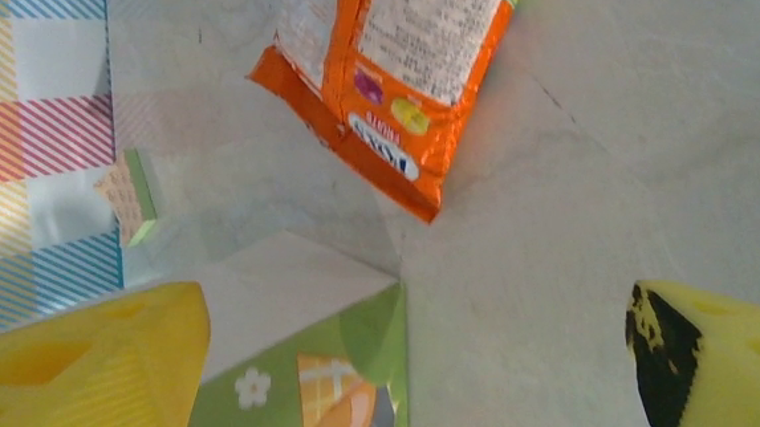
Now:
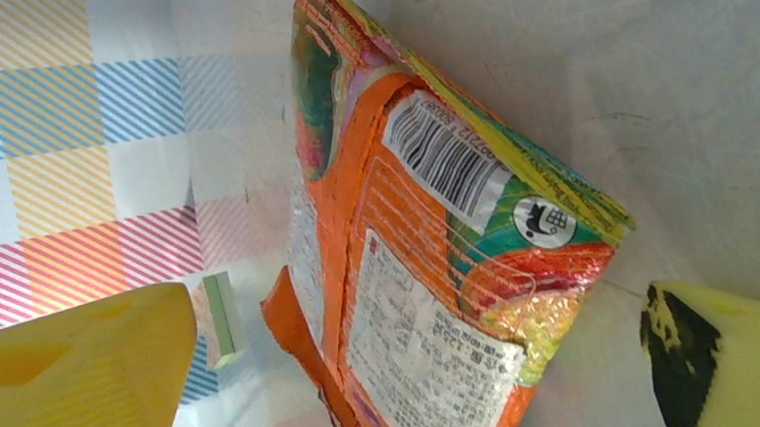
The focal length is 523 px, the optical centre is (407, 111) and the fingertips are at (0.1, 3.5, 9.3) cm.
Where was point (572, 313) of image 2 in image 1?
out of view
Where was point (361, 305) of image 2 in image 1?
out of view
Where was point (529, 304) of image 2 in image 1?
out of view
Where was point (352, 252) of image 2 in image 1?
out of view
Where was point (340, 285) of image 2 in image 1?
out of view
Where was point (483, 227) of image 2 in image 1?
out of view
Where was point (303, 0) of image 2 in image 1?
out of view
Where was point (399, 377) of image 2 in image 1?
[414, 20]
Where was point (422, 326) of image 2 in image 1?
out of view
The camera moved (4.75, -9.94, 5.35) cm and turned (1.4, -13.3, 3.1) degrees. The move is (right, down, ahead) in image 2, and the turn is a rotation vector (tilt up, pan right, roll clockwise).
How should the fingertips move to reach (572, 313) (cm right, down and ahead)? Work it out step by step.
Same point in image 1: out of view, so can't triangulate
Depth ≈ 10.3 cm
Right of the camera = (x - centre x) * depth / focal length = (572 - 407) * 10.3 / 523 = 3.2 cm
Down from the camera = (y - centre y) * depth / focal length = (313 - 111) * 10.3 / 523 = 4.0 cm
From the fingertips = (right, down, depth) - fingertips = (3.2, 4.0, 10.3) - (0.1, 3.5, 9.3) = (3.1, 0.5, 1.0) cm
Between the fingers? maybe
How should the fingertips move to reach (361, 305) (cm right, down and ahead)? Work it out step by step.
Same point in image 1: out of view, so can't triangulate
Depth ≈ 14.3 cm
Right of the camera = (x - centre x) * depth / focal length = (361 - 407) * 14.3 / 523 = -1.3 cm
Down from the camera = (y - centre y) * depth / focal length = (305 - 111) * 14.3 / 523 = 5.3 cm
From the fingertips = (right, down, depth) - fingertips = (-1.3, 5.3, 14.3) - (0.1, 3.5, 9.3) = (-1.4, 1.8, 5.0) cm
Between the fingers? no
